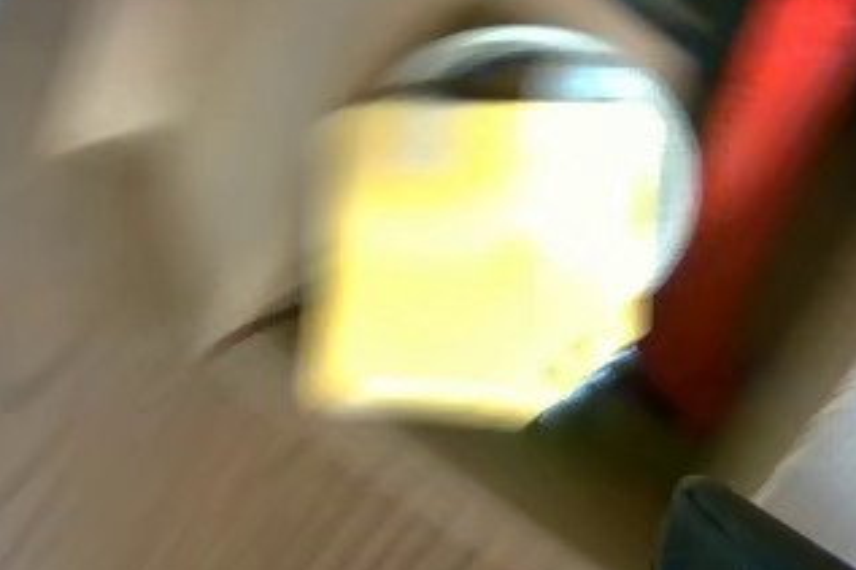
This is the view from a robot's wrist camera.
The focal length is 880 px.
The yellow notepad at <490, 209> has a width of 8 centimeters.
